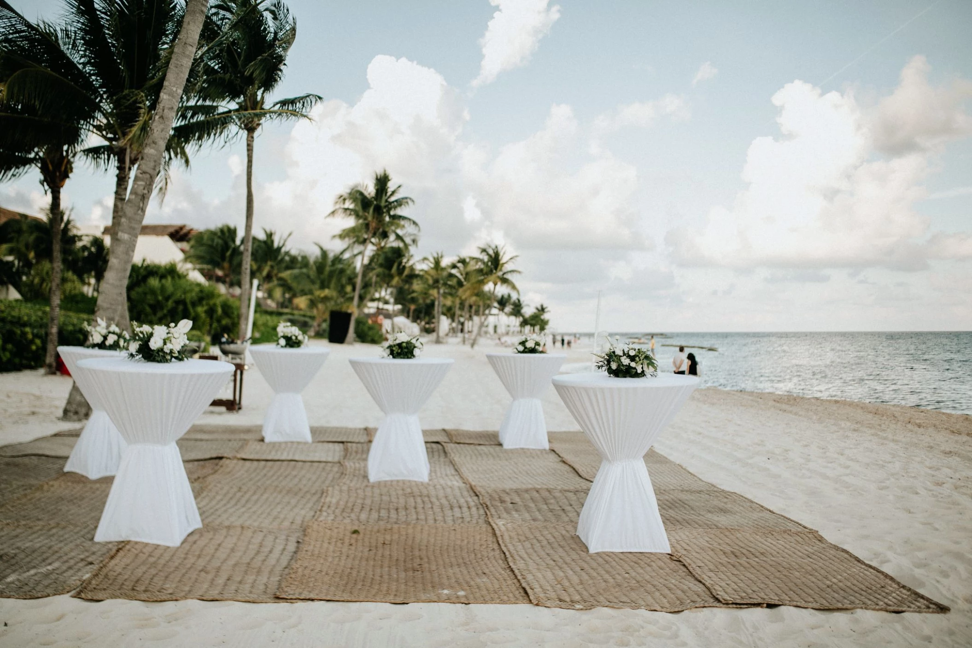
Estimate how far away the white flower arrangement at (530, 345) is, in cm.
591.0
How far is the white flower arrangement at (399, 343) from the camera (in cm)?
469.1
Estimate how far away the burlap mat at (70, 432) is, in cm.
557.4
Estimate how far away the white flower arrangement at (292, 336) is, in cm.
584.8
